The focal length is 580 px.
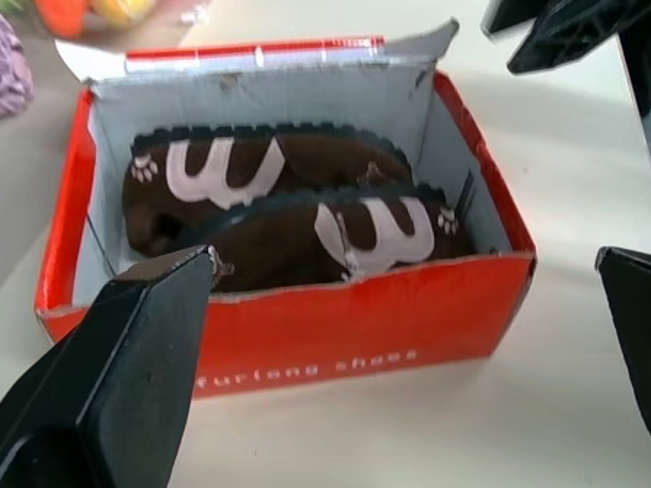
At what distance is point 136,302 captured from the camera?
0.075 meters

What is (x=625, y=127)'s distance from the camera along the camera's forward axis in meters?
0.398

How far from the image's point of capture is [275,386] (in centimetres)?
25.8

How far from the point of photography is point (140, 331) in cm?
7.2

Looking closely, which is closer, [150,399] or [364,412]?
[150,399]

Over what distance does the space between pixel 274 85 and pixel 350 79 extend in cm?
3.8

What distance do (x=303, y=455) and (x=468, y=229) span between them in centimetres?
12.1

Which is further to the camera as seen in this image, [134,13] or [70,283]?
[134,13]

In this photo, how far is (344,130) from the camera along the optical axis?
10.56 inches

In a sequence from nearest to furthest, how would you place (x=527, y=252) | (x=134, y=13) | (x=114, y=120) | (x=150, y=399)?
1. (x=150, y=399)
2. (x=527, y=252)
3. (x=114, y=120)
4. (x=134, y=13)

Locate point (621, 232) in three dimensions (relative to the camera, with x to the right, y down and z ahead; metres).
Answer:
(0.174, -0.007, 0.327)

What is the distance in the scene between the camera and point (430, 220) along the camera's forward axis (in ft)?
0.804

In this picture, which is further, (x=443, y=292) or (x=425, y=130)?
(x=425, y=130)

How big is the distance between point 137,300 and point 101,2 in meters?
0.409

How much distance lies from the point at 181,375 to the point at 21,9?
0.446 metres

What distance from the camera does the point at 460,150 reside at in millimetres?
267

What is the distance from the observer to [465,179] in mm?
262

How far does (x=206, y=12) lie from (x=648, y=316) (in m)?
0.483

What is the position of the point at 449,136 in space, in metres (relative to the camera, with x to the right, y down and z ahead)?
(0.061, -0.053, 0.277)

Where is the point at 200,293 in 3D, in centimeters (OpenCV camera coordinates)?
(-2.1, 0.8, 9.9)

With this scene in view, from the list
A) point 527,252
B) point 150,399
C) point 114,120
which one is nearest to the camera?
point 150,399

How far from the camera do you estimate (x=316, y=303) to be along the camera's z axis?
209mm

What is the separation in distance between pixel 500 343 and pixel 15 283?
0.782ft
